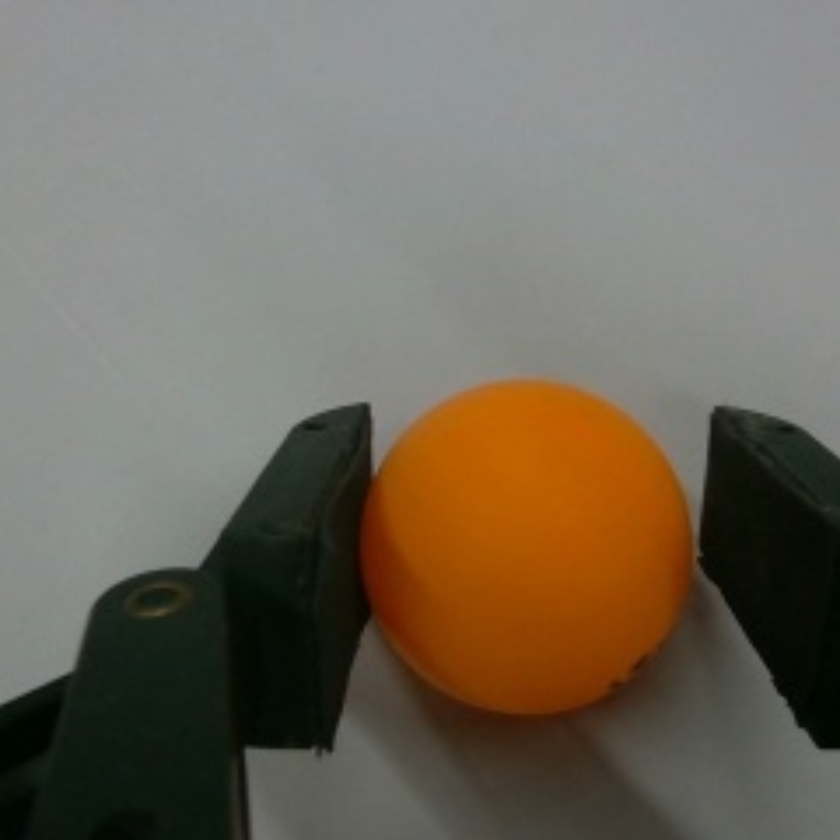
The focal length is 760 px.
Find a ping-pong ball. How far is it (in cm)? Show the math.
Location: (526, 551)
Endpoints: (362, 547), (691, 547)
Size in pixels = 691 - 362 = 329 px
Real size: about 3.6 cm
Depth = focal length * real size / size in pixels = 760 * 3.6 / 329 = 8.3 cm
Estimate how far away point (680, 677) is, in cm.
10.7
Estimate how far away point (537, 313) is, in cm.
13.0
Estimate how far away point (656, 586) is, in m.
0.08
